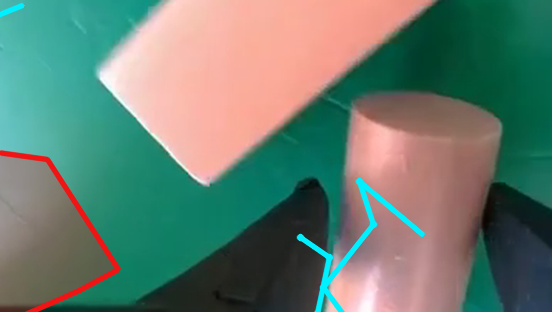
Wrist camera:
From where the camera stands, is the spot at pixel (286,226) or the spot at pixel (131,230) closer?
spot at pixel (286,226)
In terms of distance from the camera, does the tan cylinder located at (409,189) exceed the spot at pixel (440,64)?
Nope
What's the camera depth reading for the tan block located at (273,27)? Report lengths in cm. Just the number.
7.4
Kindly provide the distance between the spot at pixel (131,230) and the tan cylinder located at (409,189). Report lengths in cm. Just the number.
8.6
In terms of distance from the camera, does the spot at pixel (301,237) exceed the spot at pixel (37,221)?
Nope
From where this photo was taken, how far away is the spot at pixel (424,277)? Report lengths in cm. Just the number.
9.0
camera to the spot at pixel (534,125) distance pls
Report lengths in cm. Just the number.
10.3
